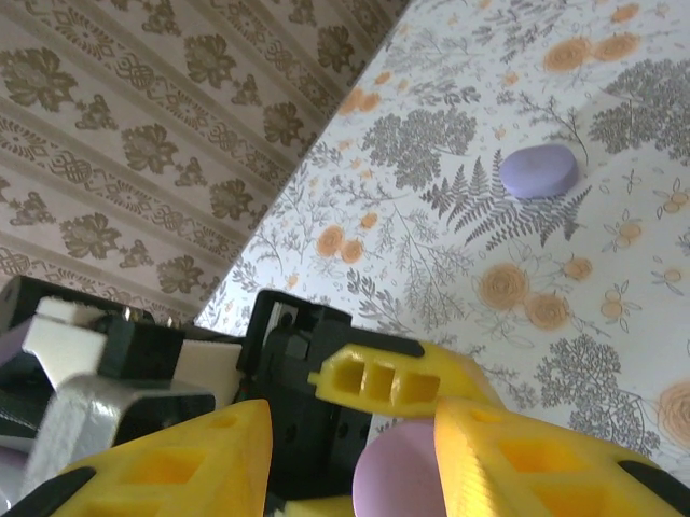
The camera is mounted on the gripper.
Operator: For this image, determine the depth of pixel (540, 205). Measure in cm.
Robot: The depth is 35.7 cm.
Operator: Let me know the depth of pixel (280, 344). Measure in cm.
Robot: 15.0 cm.
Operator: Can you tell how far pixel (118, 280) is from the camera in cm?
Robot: Around 59.9 cm.
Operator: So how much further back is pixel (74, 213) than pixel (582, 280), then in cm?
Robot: By about 22.3 cm.
